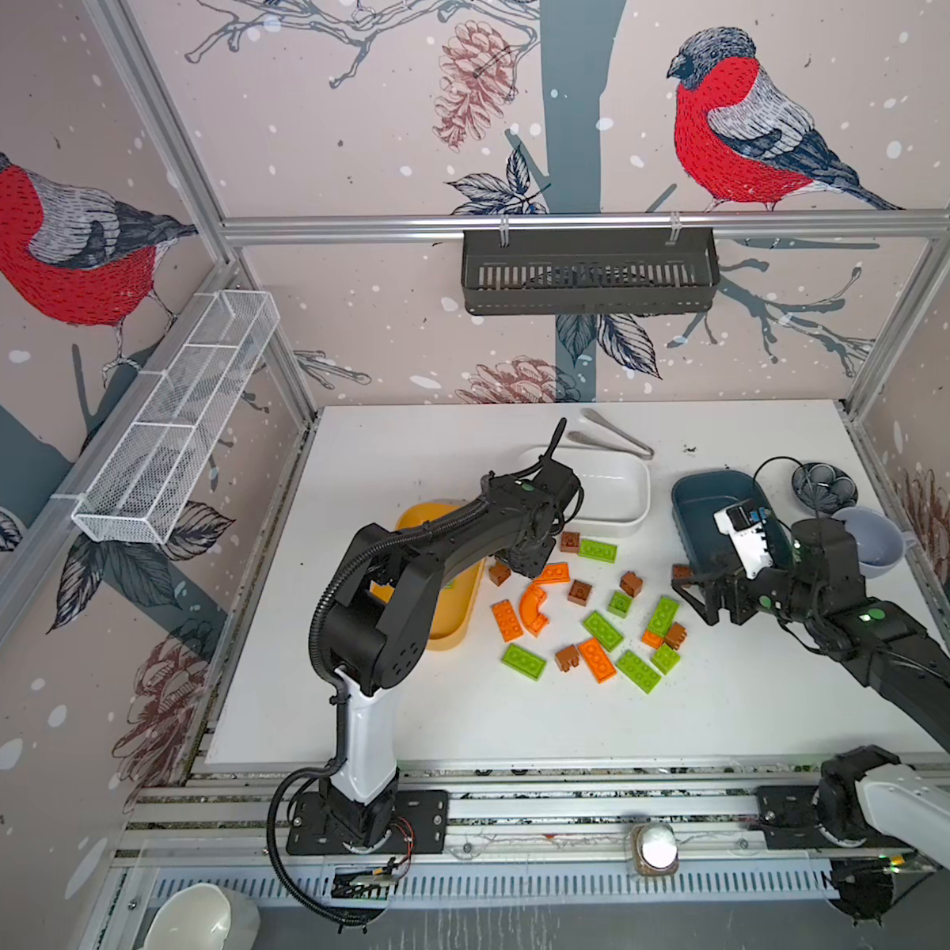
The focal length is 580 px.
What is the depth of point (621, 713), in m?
0.859
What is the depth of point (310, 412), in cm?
127.9
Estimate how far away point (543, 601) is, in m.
0.952
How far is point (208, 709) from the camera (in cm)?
89.3
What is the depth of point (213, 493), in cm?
97.1
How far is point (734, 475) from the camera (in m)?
1.051
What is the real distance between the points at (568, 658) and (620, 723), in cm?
11.6
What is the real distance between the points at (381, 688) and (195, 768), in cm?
50.0
